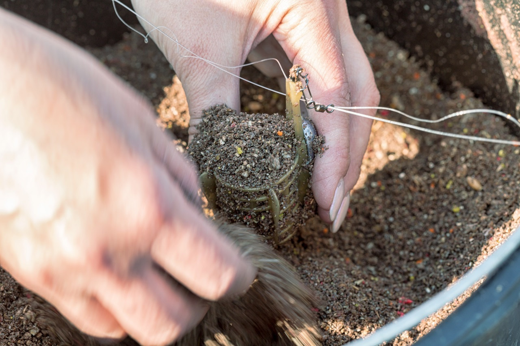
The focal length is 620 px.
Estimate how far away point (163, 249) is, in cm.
13.3
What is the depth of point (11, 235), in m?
0.13
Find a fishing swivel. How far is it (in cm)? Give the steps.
Pixel: (310, 98)
Edges: (295, 69), (323, 112)
Size in pixels = √((323 - 295)² + (112 - 69)²) = 51 px
True size ≈ 1.6 cm
Depth = focal length × true size / size in pixels = 620 × 1.6 / 51 = 19.5 cm
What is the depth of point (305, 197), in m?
0.20
